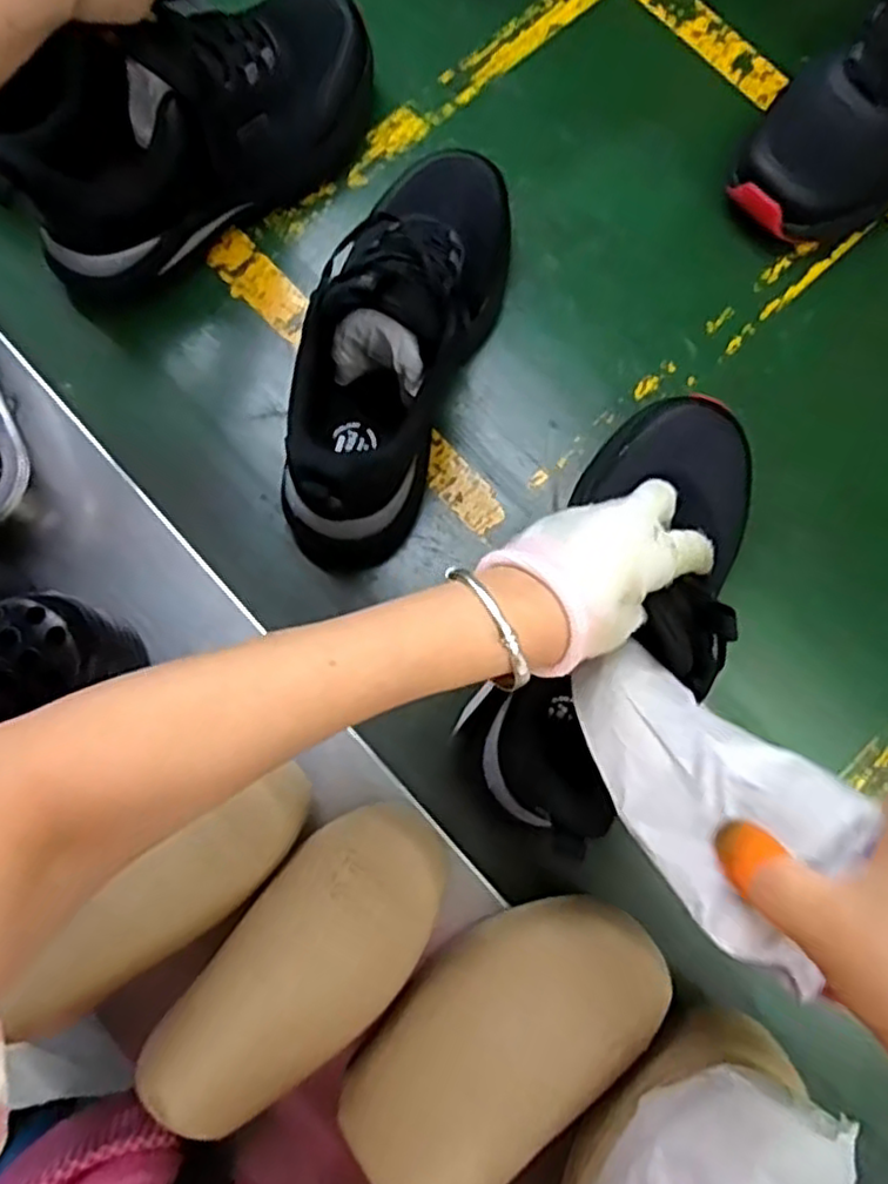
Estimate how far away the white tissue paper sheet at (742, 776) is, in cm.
33.8
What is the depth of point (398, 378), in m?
0.465
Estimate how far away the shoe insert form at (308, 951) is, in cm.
42.6
